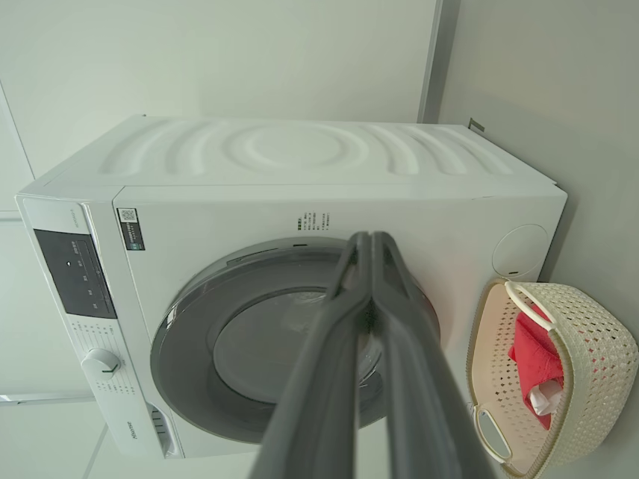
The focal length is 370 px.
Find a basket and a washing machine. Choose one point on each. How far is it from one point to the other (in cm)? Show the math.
Basket: pixel (585, 405), depth: about 43.2 cm
Washing machine: pixel (194, 218), depth: about 46.2 cm
Gap in the image plane: about 52.9 cm
Depth gap = 46.2 - 43.2 = 3.0 cm
Distance = sqrt(gap in the image plane^2 + depth gap^2) = sqrt(52.9^2 + 3.0^2) = 53.0 cm
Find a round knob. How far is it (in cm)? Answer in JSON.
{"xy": [101, 362], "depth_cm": 52.5}
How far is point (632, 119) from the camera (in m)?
0.474
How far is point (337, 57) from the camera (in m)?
0.990
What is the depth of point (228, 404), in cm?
61.3
